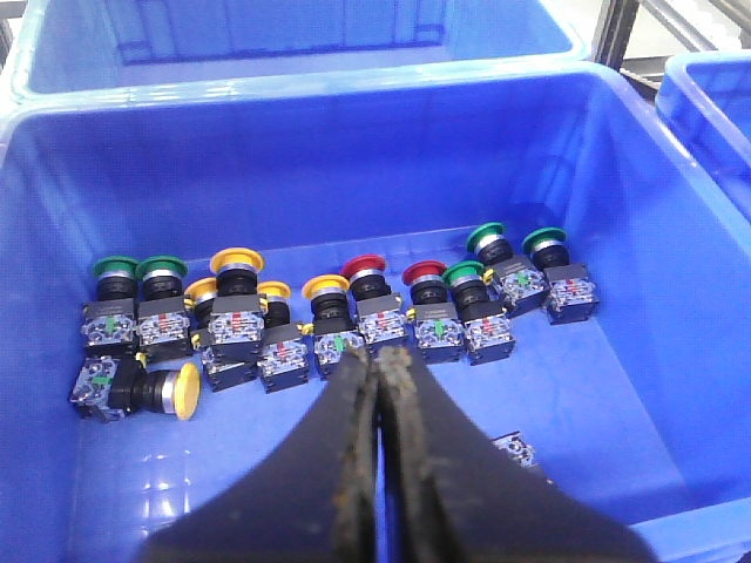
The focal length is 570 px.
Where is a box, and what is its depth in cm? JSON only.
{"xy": [85, 49], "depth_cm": 54.8}
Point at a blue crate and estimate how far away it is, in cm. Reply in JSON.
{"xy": [629, 399], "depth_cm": 43.0}
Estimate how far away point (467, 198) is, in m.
0.508
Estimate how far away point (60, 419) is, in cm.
36.5
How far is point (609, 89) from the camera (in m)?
0.418
